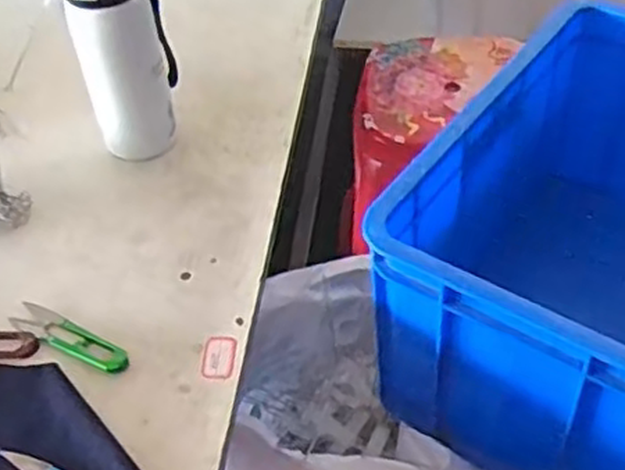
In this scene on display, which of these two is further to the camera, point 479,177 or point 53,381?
point 479,177

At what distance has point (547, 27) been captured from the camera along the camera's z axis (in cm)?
78.6

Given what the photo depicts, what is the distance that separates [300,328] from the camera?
0.905 meters

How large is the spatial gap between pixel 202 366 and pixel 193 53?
0.395 meters

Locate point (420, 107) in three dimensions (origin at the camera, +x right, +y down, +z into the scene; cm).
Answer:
(15.6, -18.5, 116.0)

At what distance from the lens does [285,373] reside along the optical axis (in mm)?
931

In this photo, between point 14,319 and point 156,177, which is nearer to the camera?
point 14,319

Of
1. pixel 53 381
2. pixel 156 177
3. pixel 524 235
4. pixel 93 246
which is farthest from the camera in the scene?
pixel 524 235

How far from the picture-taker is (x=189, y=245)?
0.708m

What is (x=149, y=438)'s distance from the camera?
0.585 meters

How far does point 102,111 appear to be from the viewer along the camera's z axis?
29.25 inches

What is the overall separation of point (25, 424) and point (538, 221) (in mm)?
559

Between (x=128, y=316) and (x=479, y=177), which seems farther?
(x=479, y=177)

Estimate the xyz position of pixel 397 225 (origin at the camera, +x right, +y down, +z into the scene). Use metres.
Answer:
(0.068, -0.007, 0.640)

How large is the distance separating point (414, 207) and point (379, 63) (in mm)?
591

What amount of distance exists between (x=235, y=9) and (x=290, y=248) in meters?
0.482

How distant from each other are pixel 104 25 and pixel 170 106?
0.380 feet

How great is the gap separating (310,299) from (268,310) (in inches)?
1.84

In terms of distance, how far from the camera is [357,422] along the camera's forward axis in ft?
2.613

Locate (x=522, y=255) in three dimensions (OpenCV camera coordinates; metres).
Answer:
(0.226, 0.021, 0.864)

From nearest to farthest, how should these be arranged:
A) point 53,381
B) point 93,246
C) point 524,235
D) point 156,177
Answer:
1. point 53,381
2. point 93,246
3. point 156,177
4. point 524,235

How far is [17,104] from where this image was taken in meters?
0.849

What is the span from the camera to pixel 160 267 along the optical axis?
68.5 cm
